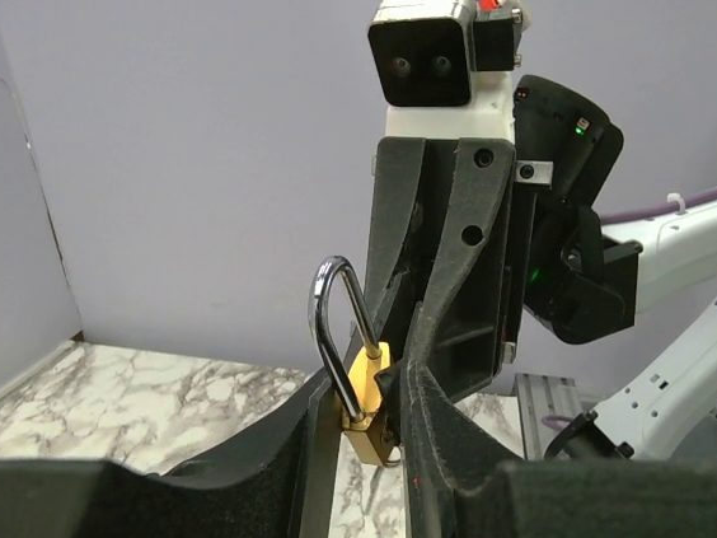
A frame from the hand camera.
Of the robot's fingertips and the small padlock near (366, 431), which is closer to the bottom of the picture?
the small padlock near (366, 431)

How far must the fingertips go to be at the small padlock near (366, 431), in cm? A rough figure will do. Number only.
2

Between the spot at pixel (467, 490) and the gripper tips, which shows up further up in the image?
the gripper tips

